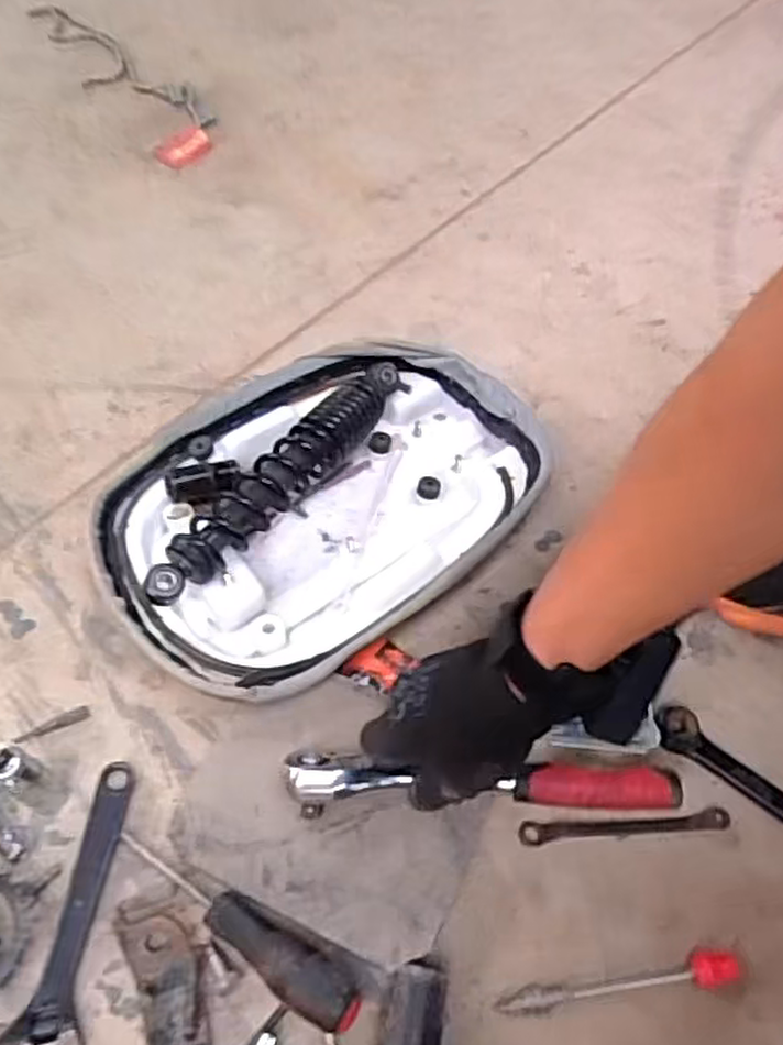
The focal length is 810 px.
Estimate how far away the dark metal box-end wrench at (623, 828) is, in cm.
54.3
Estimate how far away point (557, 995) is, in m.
0.480
